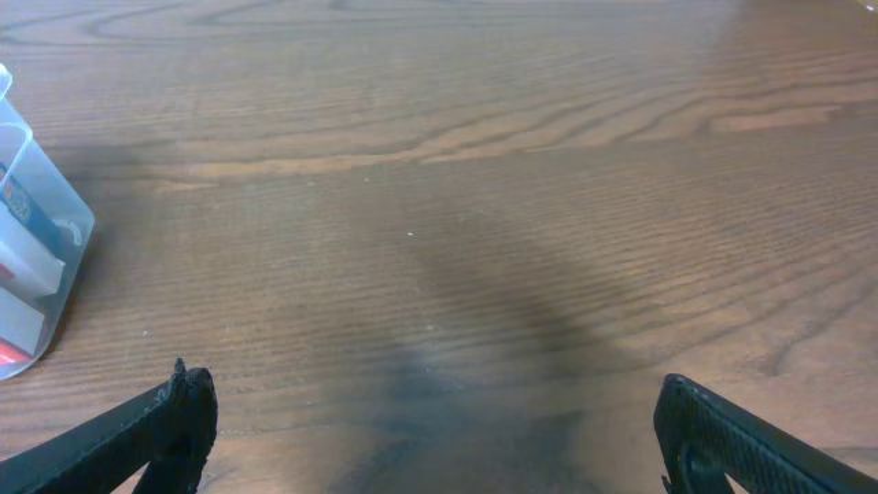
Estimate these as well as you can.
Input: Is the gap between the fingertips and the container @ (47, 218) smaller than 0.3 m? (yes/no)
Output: Yes.
